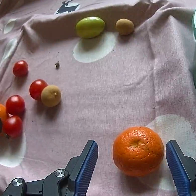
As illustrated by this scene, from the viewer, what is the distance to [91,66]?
0.192 m

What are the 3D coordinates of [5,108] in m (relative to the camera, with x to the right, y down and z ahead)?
(-0.124, 0.012, 0.179)

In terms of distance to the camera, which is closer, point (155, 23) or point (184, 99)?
point (184, 99)

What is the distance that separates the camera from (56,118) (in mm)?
169

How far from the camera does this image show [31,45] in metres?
0.243

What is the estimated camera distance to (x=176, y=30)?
145 millimetres

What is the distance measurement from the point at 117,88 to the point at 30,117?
113 mm

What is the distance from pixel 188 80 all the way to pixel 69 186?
117 mm

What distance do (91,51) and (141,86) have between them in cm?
9.1

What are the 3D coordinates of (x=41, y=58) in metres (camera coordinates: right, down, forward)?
(-0.093, -0.061, 0.232)

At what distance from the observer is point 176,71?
124 mm

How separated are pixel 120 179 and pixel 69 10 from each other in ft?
1.015

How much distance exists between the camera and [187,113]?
10.3 centimetres

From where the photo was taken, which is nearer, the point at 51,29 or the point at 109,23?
the point at 109,23

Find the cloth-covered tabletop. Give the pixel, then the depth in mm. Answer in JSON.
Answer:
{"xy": [107, 87], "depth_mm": 168}

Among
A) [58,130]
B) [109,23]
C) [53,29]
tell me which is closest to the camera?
[58,130]

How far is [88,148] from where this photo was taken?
103mm

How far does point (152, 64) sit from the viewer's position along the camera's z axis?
0.521 ft
